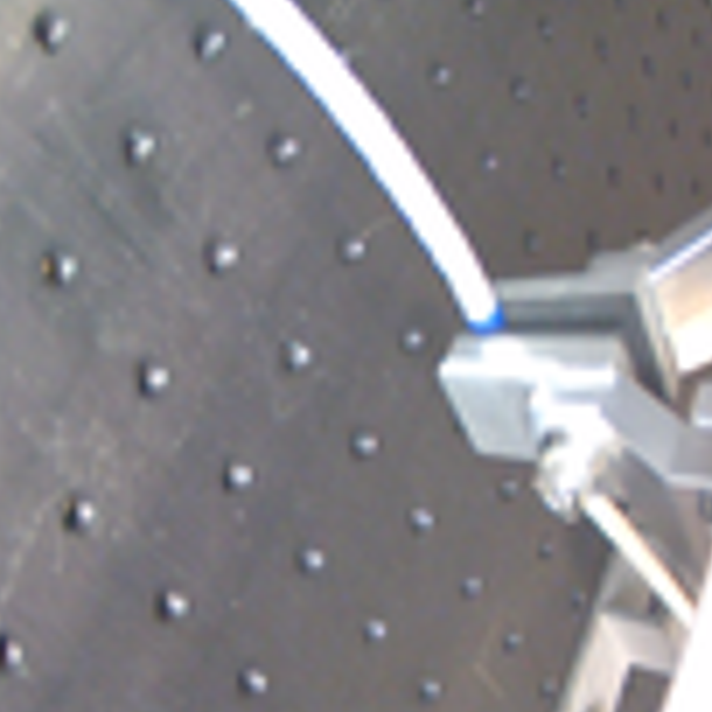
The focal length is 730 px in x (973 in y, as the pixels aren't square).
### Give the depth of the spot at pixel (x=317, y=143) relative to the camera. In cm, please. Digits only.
16.3

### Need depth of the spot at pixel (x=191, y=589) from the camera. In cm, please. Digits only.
14.2

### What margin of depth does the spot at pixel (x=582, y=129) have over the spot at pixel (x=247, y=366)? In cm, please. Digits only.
7.9

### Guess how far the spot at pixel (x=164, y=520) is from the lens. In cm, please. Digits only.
13.9

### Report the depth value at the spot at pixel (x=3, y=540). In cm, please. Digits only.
11.9

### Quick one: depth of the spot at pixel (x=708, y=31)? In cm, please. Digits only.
30.2

